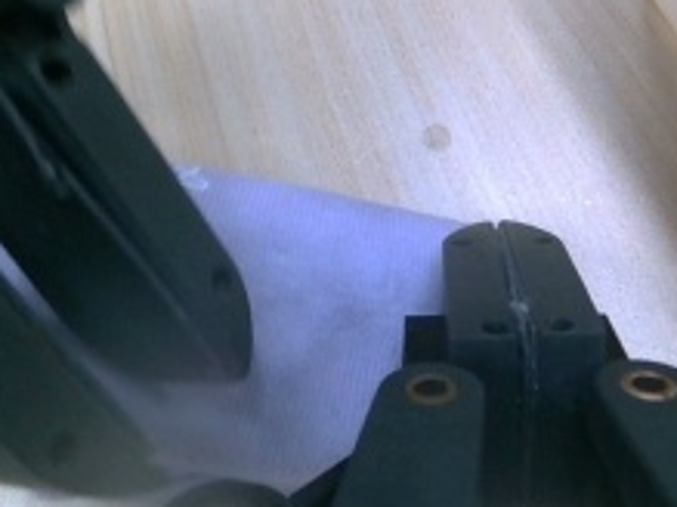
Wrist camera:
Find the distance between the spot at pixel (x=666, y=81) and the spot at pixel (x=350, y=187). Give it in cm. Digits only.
7.1
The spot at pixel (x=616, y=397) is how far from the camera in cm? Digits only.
6.0
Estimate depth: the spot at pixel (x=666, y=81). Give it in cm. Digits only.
13.5
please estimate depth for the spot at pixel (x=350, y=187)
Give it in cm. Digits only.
14.0
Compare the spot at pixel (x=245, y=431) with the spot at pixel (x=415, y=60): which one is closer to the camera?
spot at pixel (x=245, y=431)
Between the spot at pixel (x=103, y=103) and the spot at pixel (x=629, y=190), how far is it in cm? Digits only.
9.6
